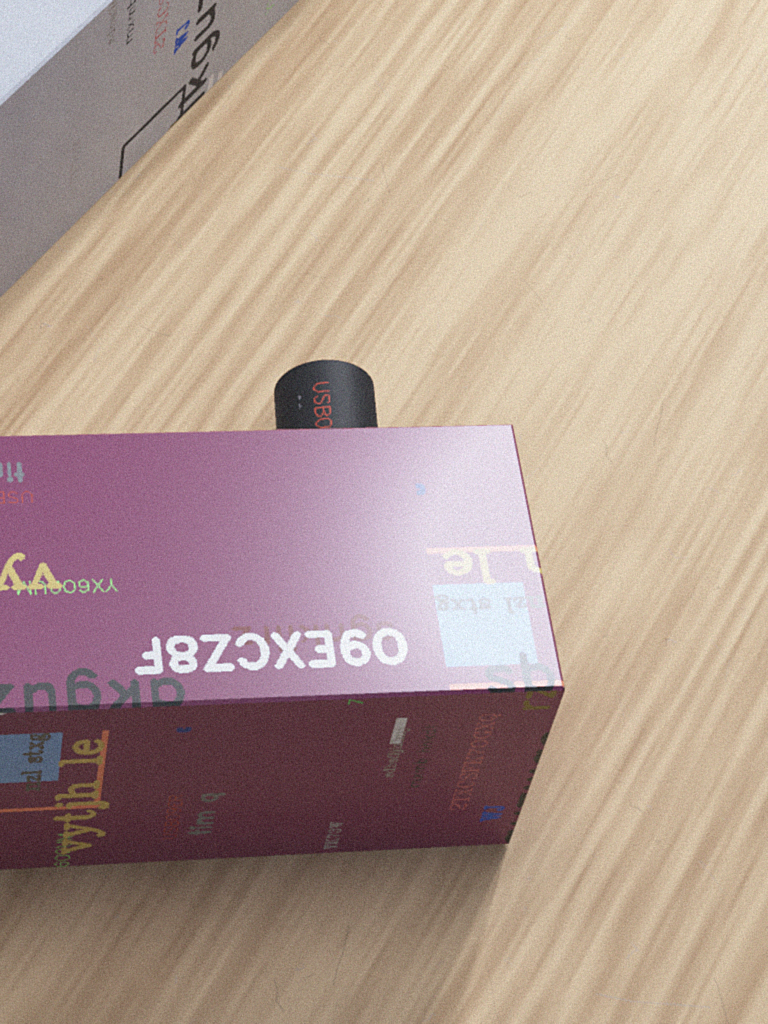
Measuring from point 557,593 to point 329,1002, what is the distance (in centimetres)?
13.1

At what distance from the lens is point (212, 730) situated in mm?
622

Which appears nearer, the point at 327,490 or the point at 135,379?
the point at 327,490

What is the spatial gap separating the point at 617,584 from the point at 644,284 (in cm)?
10.2

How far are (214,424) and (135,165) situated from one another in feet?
0.297

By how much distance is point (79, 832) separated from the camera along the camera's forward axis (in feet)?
2.138

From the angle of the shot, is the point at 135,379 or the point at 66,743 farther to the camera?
the point at 135,379

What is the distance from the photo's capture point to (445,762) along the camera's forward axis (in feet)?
2.124

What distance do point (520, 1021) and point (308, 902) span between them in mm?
56

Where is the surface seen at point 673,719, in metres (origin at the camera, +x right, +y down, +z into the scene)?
(0.072, 0.051, 0.712)

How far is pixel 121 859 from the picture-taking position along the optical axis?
66.5cm

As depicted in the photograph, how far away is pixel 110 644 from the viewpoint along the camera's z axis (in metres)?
0.617

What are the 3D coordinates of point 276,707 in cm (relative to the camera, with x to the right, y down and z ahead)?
(-2.3, 4.2, 61.8)

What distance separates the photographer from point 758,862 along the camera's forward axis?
69.2 cm

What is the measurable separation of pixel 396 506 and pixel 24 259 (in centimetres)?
16.1

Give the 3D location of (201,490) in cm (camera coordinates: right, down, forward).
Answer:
(-4.1, -0.5, 64.4)

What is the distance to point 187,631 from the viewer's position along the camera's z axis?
62.2 centimetres

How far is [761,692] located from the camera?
72.1 cm

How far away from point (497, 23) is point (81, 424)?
0.196m

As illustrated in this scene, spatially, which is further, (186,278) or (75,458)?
(186,278)

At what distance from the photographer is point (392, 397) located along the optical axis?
758 mm
